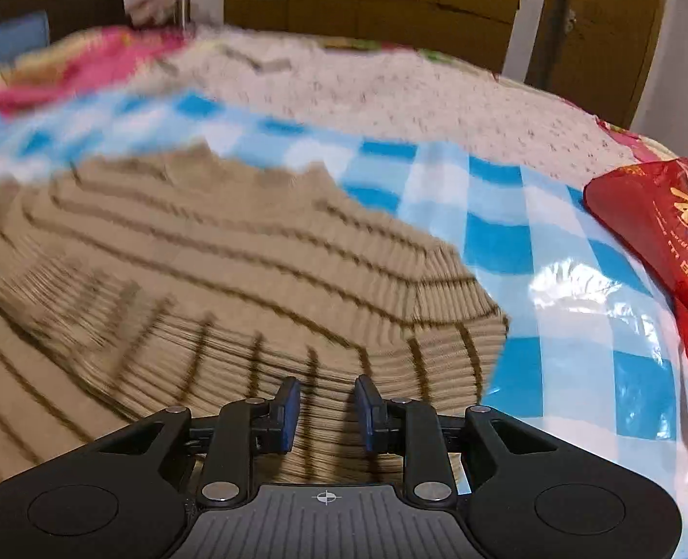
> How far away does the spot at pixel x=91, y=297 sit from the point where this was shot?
18.1 cm
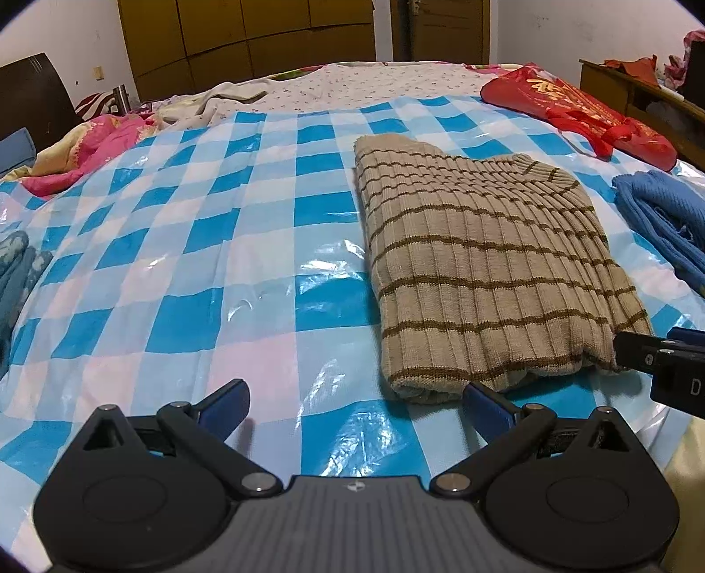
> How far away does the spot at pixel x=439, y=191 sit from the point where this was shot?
22.0 cm
